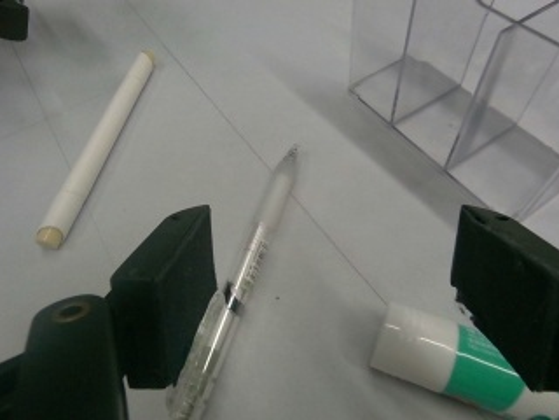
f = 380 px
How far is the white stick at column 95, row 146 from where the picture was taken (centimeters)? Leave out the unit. 21.4
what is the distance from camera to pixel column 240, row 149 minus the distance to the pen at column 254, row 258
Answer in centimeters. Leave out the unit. 4.0
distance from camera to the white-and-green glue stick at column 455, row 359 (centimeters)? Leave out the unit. 12.4
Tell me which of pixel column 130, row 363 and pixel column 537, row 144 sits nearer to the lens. pixel column 130, row 363
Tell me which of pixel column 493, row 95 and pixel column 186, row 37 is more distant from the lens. pixel column 186, row 37
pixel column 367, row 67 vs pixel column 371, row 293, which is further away pixel column 367, row 67
